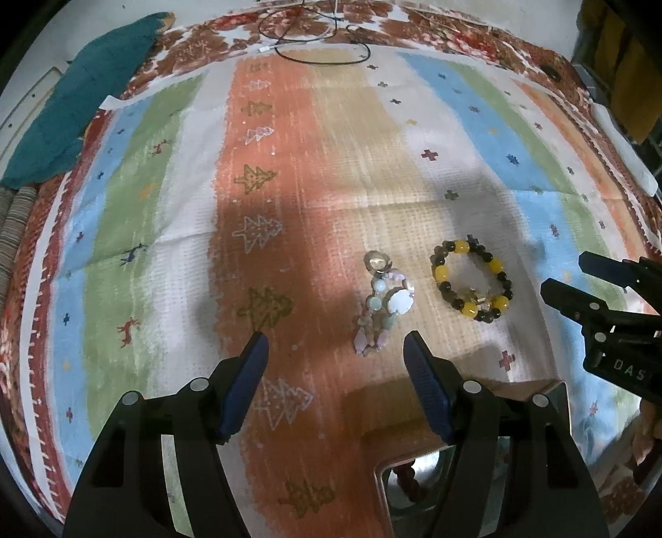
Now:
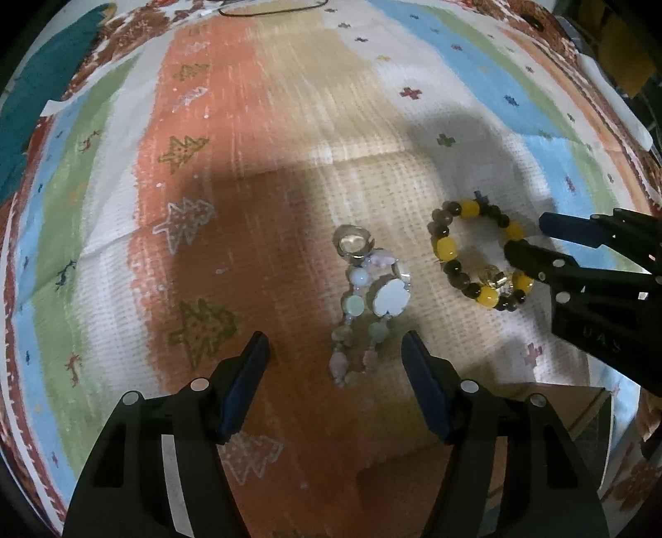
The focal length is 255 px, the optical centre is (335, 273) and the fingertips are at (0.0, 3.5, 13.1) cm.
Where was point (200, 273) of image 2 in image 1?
[267, 269]
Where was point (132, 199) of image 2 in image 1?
[211, 207]
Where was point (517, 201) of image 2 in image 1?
[502, 243]
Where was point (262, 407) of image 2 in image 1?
[302, 365]
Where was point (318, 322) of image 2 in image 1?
[349, 312]
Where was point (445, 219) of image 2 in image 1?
[443, 253]
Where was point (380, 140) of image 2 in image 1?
[403, 193]
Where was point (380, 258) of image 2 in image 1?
[395, 275]
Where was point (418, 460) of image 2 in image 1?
[410, 428]
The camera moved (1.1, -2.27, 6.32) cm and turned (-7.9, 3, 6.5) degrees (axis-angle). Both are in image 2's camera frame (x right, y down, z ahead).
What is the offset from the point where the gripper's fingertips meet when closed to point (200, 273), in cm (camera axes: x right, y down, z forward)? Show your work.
Same point in image 1: (267, 269)
Lens distortion: too large to triangulate
Depth by eye ≈ 12.7 cm
Right of the camera ≈ -7.5 cm
Down from the camera ≈ 0.0 cm
From the fingertips = (right, down, depth) - fingertips = (-7.5, 0.0, 12.7) - (0.0, 3.5, 13.1) = (-7.5, -3.5, -0.4) cm
Would the fingertips close on that exact spot? no
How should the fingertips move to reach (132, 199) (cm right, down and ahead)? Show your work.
Same point in image 1: (211, 207)
Lens distortion: too large to triangulate
Depth by eye ≈ 13.5 cm
Right of the camera ≈ -14.7 cm
Down from the camera ≈ -5.3 cm
From the fingertips = (right, down, depth) - fingertips = (-14.7, -5.3, 13.5) - (0.0, 3.5, 13.1) = (-14.7, -8.8, 0.4) cm
Would the fingertips close on that exact spot? no
